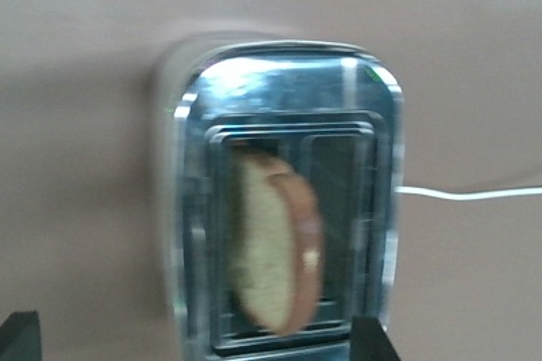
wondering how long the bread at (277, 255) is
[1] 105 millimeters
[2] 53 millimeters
1

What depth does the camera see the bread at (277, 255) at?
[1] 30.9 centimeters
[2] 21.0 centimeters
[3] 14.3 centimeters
1

